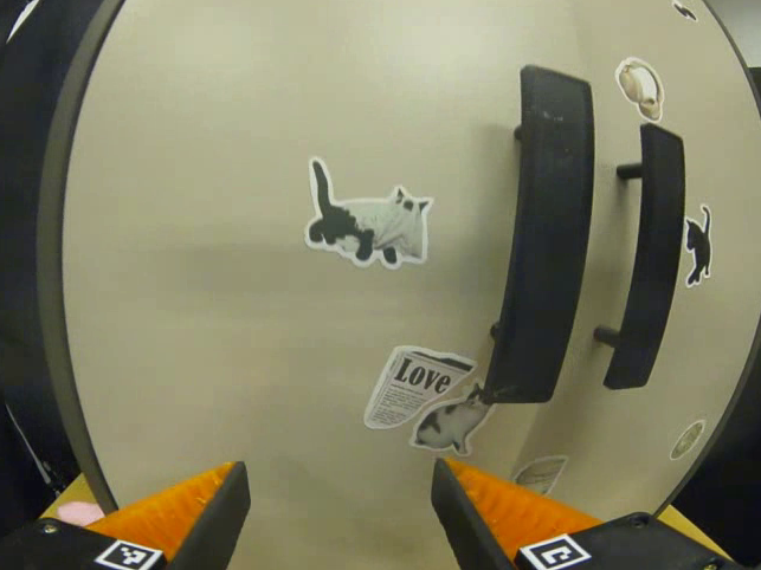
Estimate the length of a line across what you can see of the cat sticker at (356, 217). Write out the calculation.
True size ≈ 5.2 cm
Opposite edges: (314, 204), (428, 241)
Size in the image = √((428 - 314)² + (241 - 204)²) = 120 px
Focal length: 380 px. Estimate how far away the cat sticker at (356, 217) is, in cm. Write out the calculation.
Distance from the camera = focal length · true size / size in the image = 380 · 5.2 / 120 = 16.5 cm
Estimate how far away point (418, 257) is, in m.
0.162
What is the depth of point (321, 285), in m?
0.163
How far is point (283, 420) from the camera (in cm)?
17.5
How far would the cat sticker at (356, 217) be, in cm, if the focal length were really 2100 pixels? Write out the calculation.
Distance from the camera = focal length · true size / size in the image = 2100 · 5.2 / 120 = 91.0 cm
